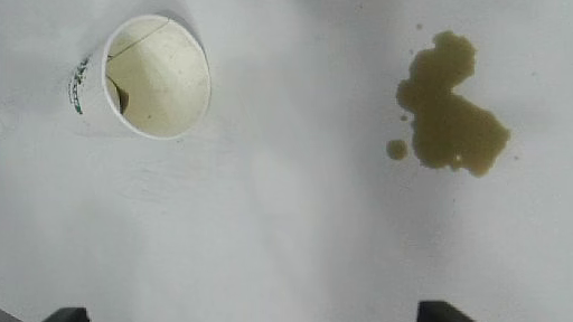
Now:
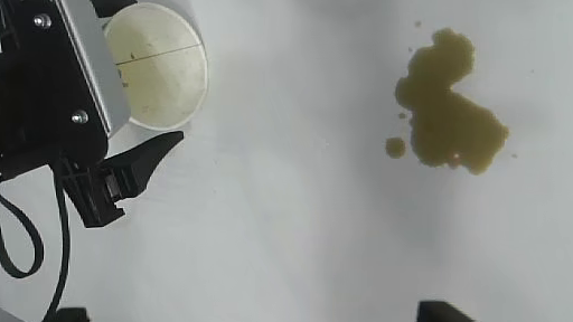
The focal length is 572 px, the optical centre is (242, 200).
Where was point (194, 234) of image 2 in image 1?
[195, 235]
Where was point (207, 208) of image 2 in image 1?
[209, 209]
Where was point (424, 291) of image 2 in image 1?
[424, 291]
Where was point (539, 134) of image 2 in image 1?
[541, 137]
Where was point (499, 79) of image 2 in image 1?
[501, 82]
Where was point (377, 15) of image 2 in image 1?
[379, 17]
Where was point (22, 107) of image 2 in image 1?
moved
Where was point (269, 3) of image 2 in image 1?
[271, 6]
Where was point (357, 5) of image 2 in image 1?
[359, 7]
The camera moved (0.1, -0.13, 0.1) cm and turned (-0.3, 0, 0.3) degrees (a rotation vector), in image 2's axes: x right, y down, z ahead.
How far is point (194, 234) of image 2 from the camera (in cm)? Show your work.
Same point in image 1: (195, 235)
Lens distortion: small
Corrected for the turn = (195, 235) rotated by (0.3, 0, -0.3) degrees = (195, 232)
Shift in y = 232 - 234 = -2 px, too small to triangulate
Estimated depth: about 42.7 cm
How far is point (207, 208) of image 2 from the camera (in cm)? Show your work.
Same point in image 1: (209, 209)
Lens distortion: small
Corrected for the turn = (209, 209) rotated by (0.3, 0, -0.3) degrees = (209, 206)
Shift in x = 209 - 207 = 2 px, too small to triangulate
Estimated depth: about 41.5 cm
